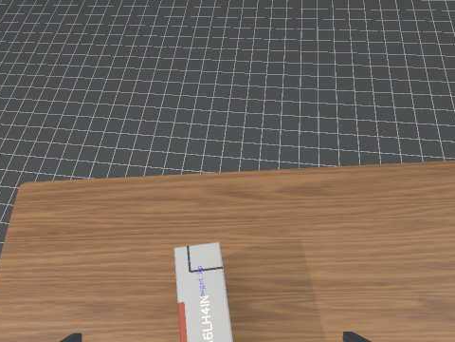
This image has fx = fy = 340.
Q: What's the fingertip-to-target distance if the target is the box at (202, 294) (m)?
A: 0.104 m
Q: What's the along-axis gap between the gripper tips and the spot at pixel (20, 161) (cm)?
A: 26.8 cm
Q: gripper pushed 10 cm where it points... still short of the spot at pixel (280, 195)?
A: Yes
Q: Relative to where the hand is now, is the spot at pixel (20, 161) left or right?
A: Left
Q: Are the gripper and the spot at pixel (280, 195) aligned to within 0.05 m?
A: No
